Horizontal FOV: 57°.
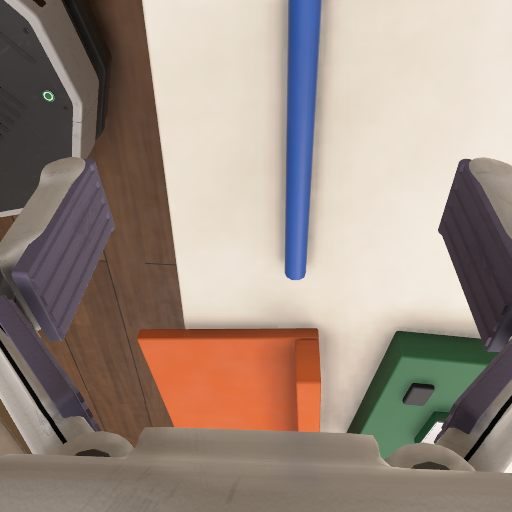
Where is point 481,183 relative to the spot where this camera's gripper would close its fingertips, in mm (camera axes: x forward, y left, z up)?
(-20, -50, 0)

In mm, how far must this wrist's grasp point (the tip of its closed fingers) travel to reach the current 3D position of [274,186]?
179

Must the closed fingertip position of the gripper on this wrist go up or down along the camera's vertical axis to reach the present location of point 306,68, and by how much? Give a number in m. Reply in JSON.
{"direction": "up", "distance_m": 0.077}

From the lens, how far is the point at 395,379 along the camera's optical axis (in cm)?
41.4

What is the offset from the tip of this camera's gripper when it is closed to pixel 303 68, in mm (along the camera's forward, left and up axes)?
(106, -19, 77)

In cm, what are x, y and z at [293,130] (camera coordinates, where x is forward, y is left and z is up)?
(26.7, -2.1, 7.0)

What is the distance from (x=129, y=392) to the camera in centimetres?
202.6

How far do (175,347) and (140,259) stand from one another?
1.071 metres

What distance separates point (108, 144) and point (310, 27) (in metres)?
1.041

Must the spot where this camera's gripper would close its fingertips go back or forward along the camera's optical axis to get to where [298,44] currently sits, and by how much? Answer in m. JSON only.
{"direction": "forward", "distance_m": 0.098}

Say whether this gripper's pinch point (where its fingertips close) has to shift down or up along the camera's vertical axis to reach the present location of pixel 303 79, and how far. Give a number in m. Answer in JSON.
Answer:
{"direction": "up", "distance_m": 0.073}

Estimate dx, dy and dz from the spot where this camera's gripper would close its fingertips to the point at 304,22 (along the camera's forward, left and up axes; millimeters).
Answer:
(91, -18, 93)

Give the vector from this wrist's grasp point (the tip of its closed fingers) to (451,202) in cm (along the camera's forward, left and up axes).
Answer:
(-0.6, -4.8, -0.3)

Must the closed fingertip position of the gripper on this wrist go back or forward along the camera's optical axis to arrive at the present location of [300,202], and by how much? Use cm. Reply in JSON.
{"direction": "forward", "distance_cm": 16.5}

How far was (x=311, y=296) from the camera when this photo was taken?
0.386 metres

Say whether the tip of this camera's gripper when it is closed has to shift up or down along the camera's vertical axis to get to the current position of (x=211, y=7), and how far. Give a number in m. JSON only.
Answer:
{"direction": "up", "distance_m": 0.106}

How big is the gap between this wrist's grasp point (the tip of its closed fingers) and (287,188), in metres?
0.166

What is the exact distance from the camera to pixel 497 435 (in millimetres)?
76

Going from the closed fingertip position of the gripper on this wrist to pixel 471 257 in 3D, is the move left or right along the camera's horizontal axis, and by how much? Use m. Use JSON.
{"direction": "right", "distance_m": 0.048}

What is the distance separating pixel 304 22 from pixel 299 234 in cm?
13.4
